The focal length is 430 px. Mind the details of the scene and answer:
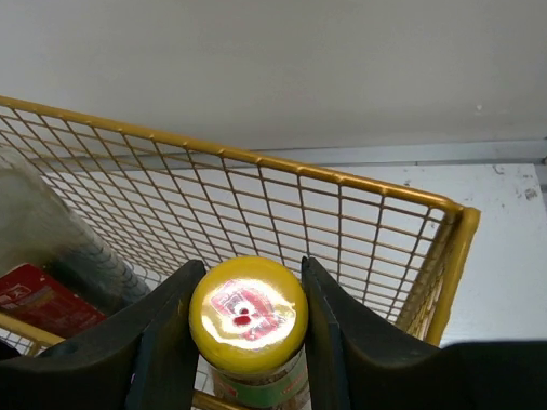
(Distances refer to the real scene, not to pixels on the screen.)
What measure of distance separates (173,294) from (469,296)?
0.981 feet

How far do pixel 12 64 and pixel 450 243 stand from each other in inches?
15.63

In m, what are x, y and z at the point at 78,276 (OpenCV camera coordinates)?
(-0.101, 0.037, 0.219)

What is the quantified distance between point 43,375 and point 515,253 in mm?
382

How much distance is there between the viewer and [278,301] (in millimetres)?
117

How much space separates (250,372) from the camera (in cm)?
11.1

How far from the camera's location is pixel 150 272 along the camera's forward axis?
38.6 cm

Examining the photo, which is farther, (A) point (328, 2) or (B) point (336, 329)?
(A) point (328, 2)

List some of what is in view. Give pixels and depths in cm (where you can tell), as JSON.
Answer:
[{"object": "yellow-capped green bottle", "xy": [249, 315], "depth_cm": 11.4}, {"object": "gold wire rack", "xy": [355, 181]}]

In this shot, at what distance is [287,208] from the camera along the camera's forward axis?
403 millimetres

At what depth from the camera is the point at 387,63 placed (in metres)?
0.353

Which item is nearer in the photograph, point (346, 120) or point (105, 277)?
point (105, 277)

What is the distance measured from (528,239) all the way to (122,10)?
37.4 cm

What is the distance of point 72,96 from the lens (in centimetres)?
40.2

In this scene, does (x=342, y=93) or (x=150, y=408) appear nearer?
(x=150, y=408)

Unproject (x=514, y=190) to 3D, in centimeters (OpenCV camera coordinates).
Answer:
(21.5, -1.2, 38.1)

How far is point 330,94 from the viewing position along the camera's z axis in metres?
0.385

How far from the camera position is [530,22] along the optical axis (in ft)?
1.034
